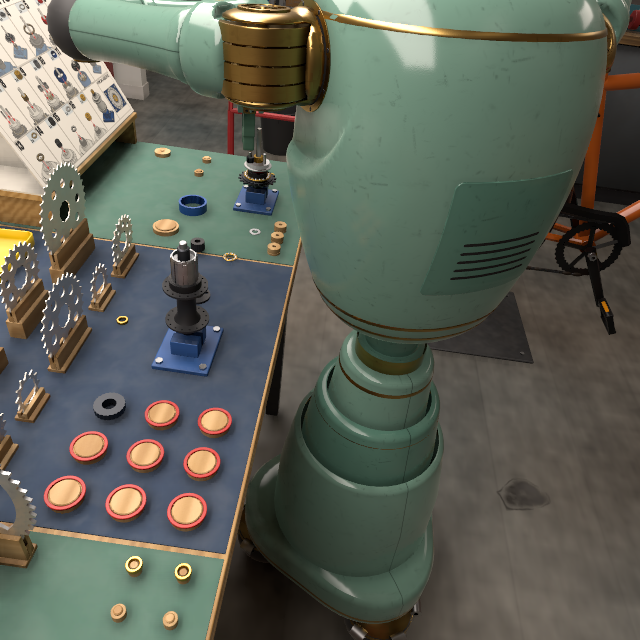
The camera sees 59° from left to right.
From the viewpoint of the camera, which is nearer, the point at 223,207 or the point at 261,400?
the point at 261,400

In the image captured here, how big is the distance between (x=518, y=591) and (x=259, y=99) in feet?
4.62

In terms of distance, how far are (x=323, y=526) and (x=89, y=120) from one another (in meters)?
0.94

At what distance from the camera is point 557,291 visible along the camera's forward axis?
2578mm

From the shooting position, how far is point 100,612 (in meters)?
0.54

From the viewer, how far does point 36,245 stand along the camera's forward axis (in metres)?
0.98

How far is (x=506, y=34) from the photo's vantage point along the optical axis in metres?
0.56

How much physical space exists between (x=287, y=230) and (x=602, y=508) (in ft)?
4.34

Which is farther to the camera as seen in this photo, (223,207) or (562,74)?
(223,207)

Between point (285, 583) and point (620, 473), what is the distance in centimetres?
113.5

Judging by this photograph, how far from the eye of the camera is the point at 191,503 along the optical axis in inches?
24.61

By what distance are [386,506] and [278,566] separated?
362mm

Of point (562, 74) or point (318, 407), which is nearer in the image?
point (562, 74)

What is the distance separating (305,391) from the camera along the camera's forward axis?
6.365ft

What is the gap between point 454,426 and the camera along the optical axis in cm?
189.0

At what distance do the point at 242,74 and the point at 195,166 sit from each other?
0.69 m

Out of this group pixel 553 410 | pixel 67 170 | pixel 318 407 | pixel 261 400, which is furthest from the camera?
pixel 553 410

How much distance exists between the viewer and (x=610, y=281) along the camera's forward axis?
8.831 feet

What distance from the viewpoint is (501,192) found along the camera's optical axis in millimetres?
640

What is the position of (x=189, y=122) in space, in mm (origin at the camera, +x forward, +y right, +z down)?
(3620, -839, -1269)

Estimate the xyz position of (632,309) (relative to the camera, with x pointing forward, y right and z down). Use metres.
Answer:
(2.531, 1.404, -0.047)

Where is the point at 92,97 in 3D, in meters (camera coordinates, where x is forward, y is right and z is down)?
(1.164, -0.470, -0.460)

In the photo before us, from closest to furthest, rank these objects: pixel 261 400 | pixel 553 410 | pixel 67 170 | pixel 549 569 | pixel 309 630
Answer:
1. pixel 261 400
2. pixel 67 170
3. pixel 309 630
4. pixel 549 569
5. pixel 553 410
